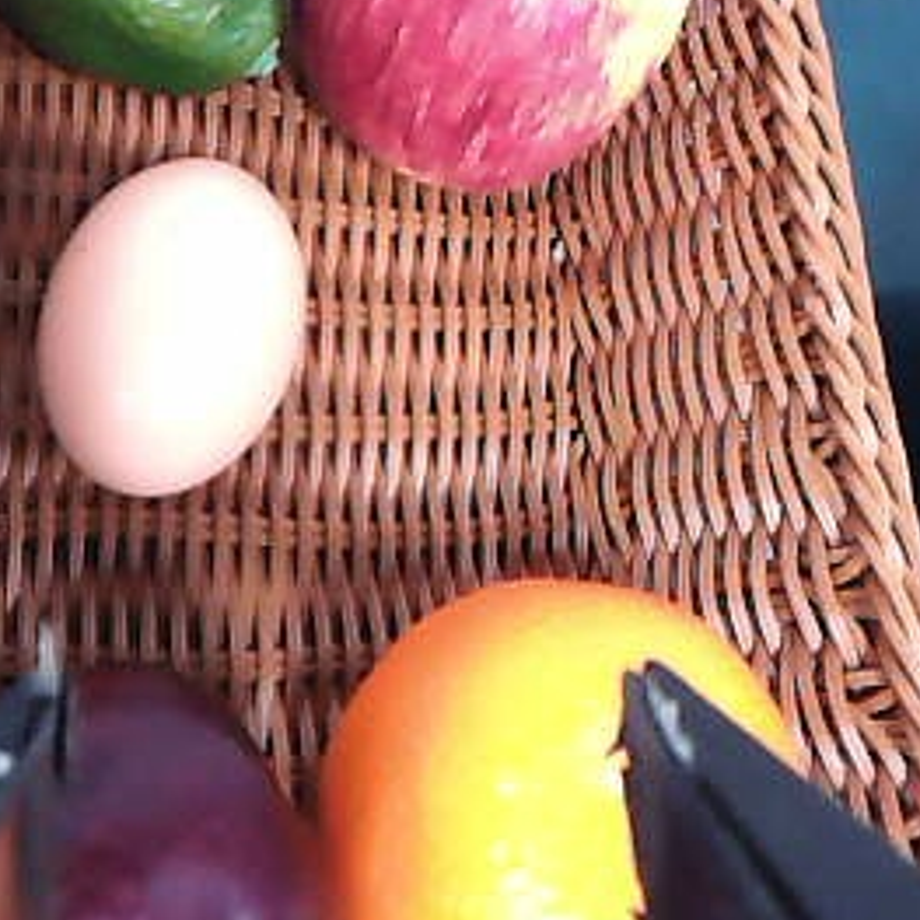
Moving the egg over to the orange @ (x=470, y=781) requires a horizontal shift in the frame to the right.
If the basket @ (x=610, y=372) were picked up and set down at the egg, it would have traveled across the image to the left.
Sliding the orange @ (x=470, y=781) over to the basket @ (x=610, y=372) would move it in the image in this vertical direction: up.
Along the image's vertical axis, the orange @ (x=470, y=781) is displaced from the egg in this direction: down.
